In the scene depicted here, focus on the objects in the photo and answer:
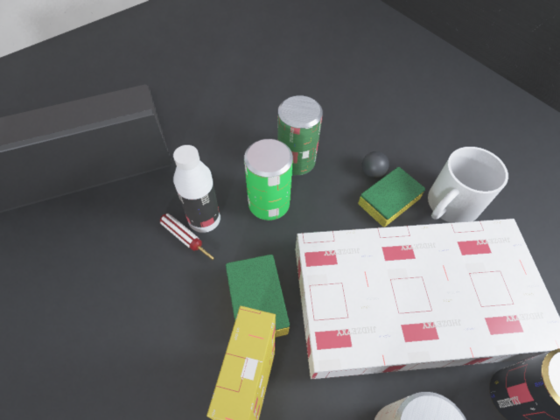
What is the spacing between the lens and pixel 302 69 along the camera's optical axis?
2.667ft

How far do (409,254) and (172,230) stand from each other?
1.124 ft

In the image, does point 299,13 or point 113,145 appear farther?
point 299,13

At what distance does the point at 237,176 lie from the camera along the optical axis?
2.186 ft

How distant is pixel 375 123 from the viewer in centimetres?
73.6

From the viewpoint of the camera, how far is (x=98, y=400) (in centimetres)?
48.4

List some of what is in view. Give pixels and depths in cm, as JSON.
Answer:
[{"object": "sponge", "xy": [258, 289], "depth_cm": 51.9}, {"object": "bottle", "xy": [195, 190], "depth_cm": 51.5}, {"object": "can", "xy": [269, 178], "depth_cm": 52.5}, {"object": "mug", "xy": [474, 176], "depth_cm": 63.4}]

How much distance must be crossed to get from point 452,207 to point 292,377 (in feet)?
1.119

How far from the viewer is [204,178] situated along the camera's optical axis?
51.5 centimetres

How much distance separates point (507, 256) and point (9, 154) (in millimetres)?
646

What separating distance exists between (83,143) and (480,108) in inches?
27.51

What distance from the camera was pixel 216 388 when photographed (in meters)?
0.334

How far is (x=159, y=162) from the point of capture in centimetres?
64.3

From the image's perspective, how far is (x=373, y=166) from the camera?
0.637 meters

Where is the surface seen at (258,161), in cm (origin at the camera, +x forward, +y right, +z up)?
(52.9, -2.9, 6.5)

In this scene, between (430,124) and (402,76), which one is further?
(402,76)

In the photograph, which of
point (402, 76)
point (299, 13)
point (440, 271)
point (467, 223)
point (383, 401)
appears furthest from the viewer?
point (299, 13)

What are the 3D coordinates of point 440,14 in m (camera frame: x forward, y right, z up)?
(0.847, 0.345, 0.420)
